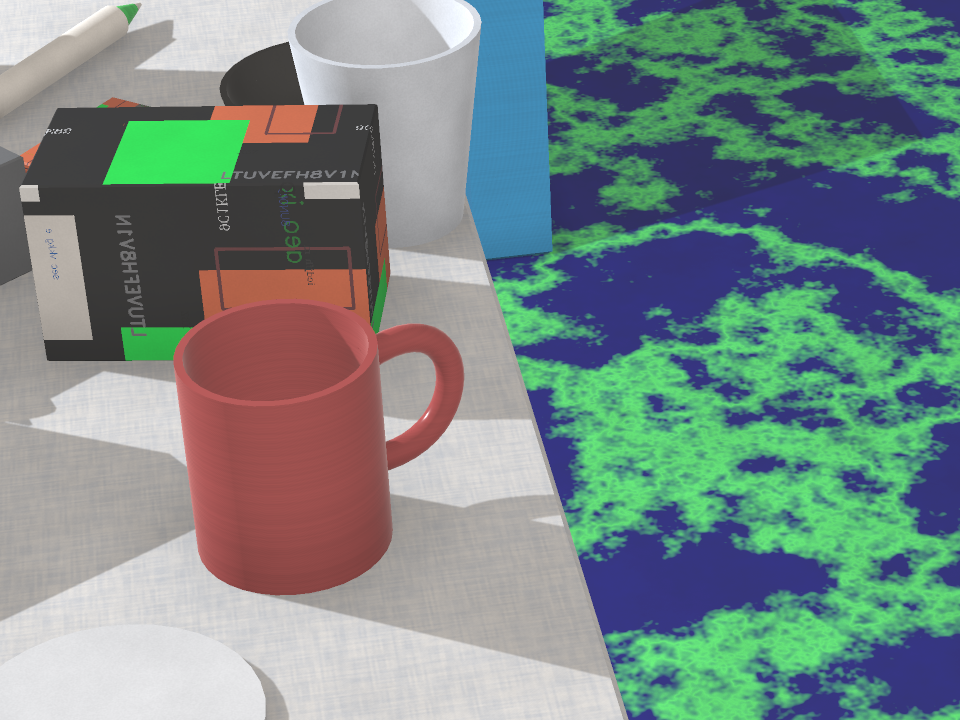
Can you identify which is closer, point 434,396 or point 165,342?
point 434,396

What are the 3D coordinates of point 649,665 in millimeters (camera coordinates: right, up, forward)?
(130, -234, 1953)

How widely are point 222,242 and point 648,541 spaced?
1179 millimetres

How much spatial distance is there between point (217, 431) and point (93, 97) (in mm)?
402

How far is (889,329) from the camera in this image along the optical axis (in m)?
2.354

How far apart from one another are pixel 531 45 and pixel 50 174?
57.62 inches

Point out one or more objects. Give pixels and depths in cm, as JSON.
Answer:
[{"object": "cup", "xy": [401, 95], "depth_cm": 100.2}, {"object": "box", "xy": [200, 220], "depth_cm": 94.7}]

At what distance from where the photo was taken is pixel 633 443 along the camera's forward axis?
221.4 centimetres

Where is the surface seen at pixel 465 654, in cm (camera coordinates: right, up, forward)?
(-0.5, -9.5, 81.9)

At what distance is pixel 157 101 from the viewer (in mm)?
1178

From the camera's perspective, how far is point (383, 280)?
1007 mm

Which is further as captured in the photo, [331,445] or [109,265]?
[109,265]

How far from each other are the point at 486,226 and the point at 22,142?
1.345 metres

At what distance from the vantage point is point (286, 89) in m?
1.161

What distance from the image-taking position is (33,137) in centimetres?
115.2

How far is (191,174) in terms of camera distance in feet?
3.104

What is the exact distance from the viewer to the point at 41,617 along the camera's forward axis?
847 millimetres

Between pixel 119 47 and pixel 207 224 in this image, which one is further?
pixel 119 47
